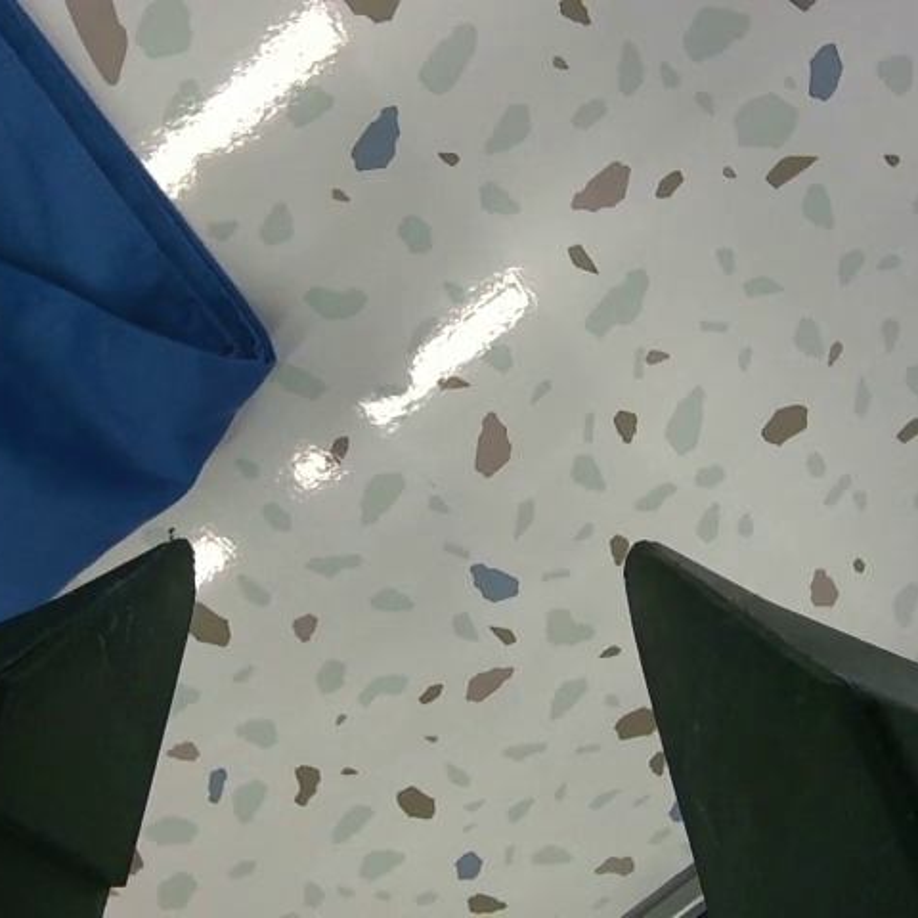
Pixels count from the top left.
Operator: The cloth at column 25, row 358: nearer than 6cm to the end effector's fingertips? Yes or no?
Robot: No
